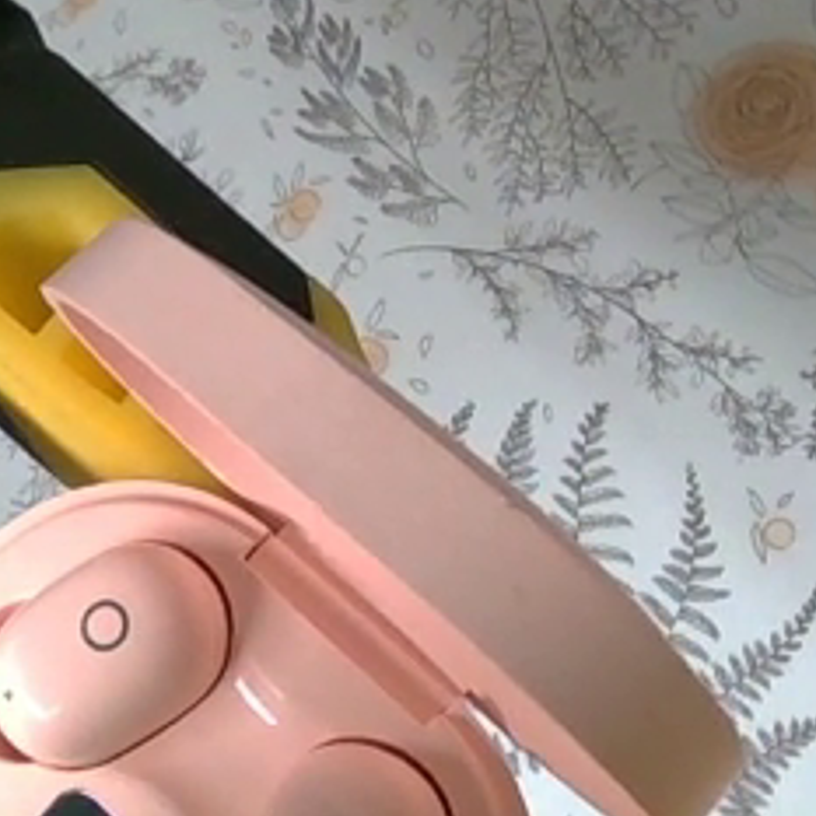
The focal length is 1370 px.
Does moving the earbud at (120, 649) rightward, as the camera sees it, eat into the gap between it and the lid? yes
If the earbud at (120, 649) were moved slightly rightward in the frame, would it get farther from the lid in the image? no
